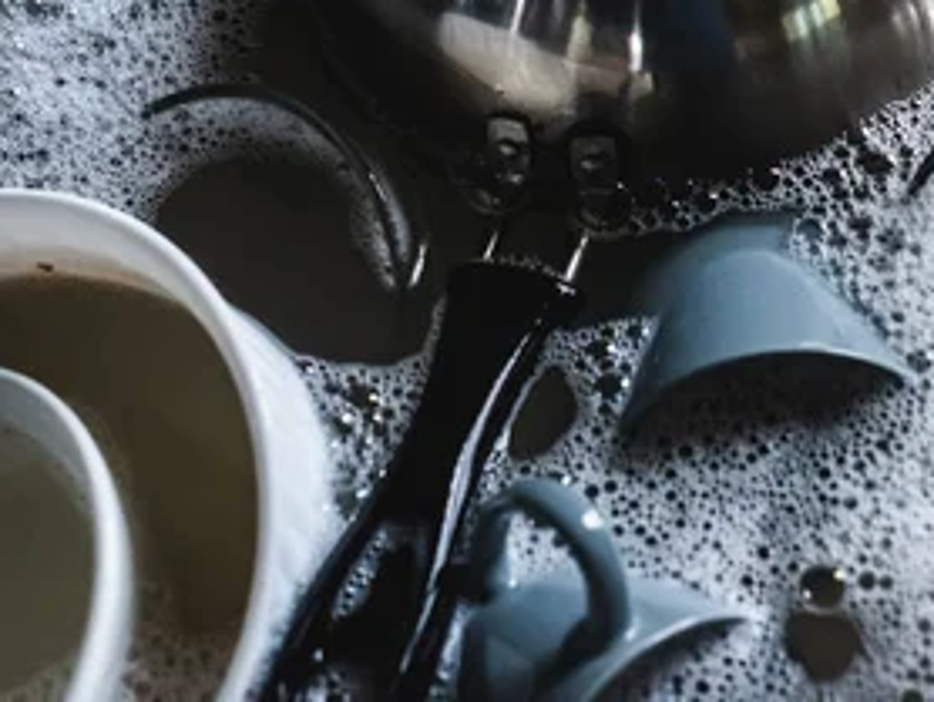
[request] How far back from the lens is the gray ceramic cup at x=744, y=310? Tell me briefly.
[reply] Estimated at 743 millimeters.
